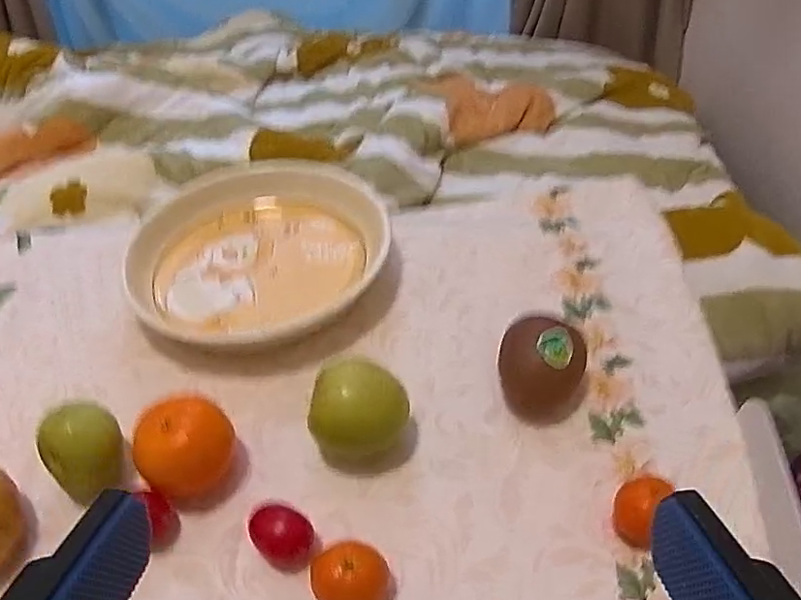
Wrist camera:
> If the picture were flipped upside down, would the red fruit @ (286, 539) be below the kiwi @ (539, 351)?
No.
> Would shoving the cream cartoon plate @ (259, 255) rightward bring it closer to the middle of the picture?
Yes.
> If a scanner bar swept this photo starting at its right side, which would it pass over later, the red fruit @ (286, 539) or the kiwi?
The red fruit.
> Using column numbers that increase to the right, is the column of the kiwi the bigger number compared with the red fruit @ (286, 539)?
Yes.
